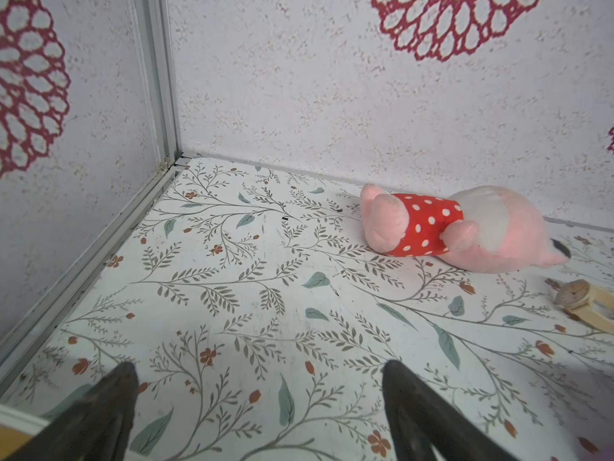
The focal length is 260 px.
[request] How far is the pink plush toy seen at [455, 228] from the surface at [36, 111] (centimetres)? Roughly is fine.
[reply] about 42 cm
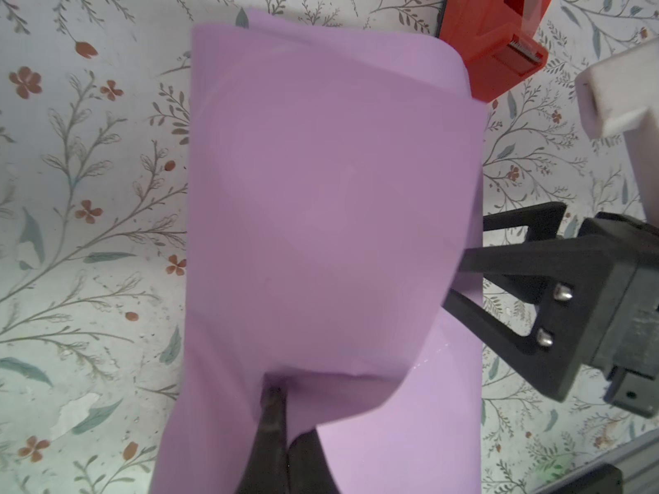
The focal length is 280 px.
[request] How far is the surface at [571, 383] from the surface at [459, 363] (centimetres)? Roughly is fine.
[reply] about 6 cm
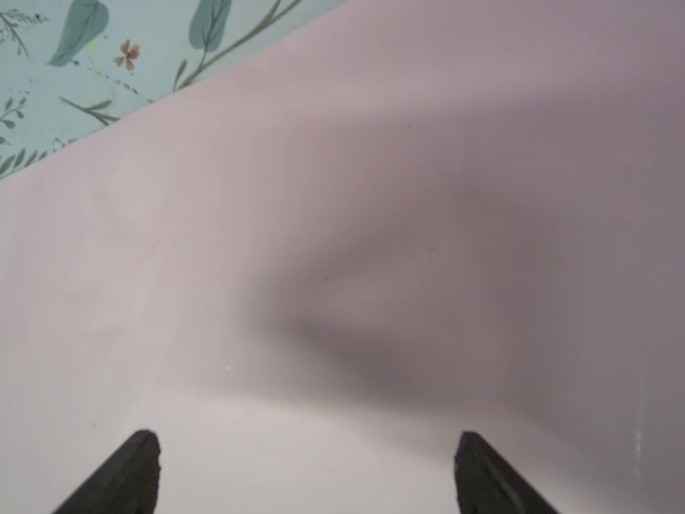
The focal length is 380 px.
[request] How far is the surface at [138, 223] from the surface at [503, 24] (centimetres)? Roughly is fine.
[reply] about 14 cm
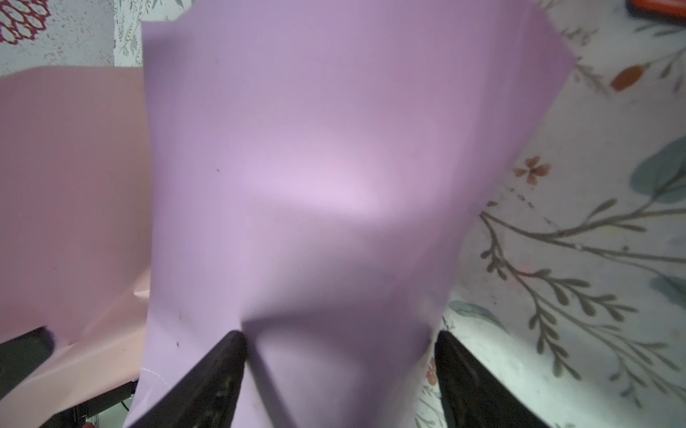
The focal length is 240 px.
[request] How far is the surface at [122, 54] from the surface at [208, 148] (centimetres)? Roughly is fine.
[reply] about 55 cm
